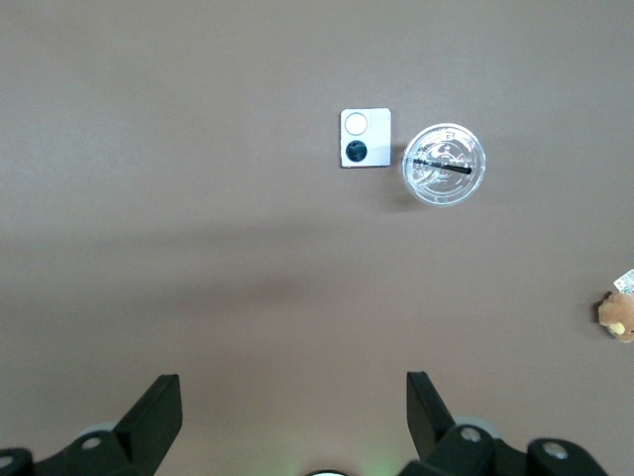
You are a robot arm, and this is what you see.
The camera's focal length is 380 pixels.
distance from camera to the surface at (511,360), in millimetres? 642 mm
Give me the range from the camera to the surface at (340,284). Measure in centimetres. 62.9 cm
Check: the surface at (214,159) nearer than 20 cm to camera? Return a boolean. False
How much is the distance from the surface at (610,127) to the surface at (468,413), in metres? 0.510 m
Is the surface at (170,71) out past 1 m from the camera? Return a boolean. False
